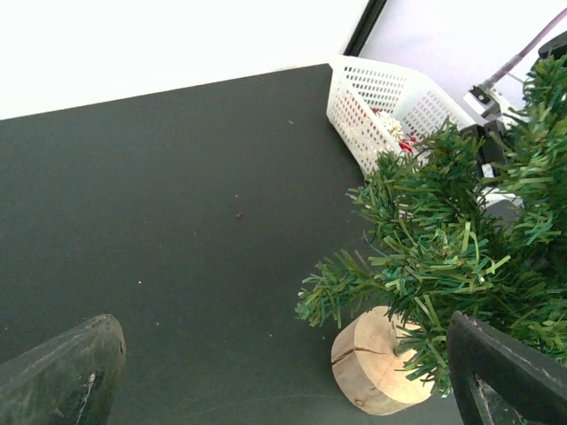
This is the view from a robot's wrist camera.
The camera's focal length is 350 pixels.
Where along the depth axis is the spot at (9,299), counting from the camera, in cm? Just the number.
29.4

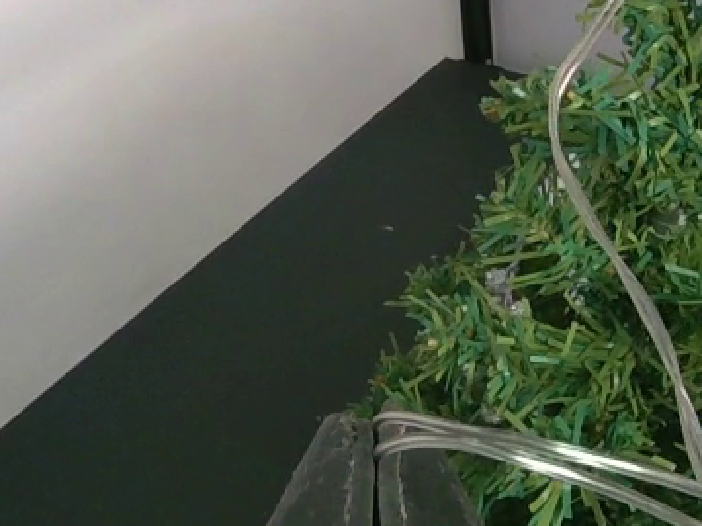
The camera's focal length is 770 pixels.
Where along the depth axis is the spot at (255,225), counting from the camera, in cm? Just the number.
82.2

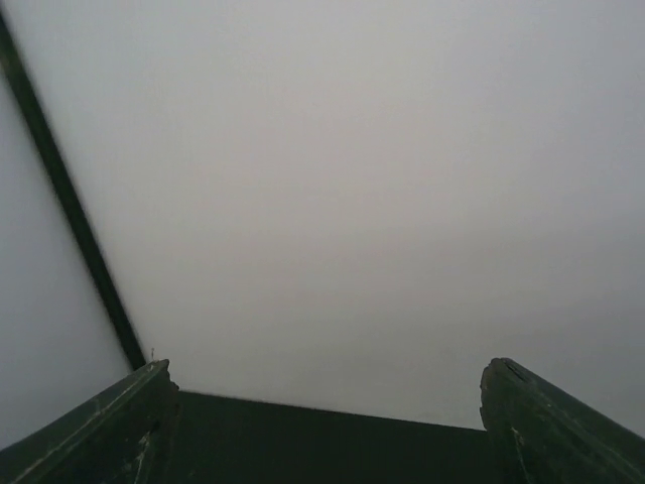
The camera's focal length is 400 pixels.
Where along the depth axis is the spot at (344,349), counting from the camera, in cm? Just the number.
71.5

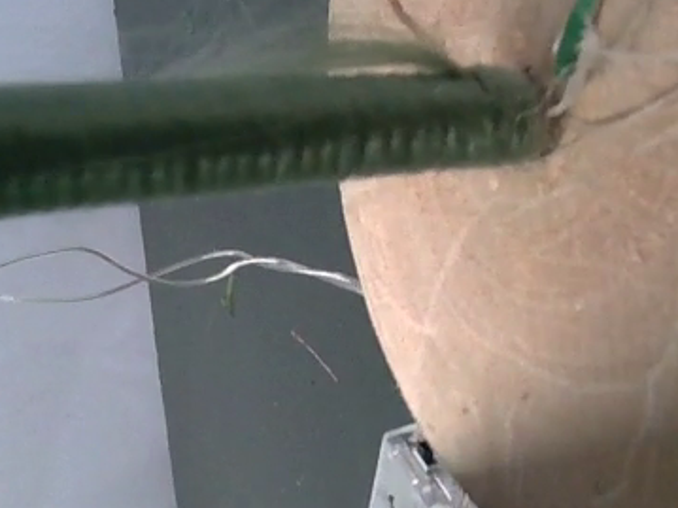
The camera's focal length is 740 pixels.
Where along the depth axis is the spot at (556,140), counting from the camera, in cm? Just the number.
6.2

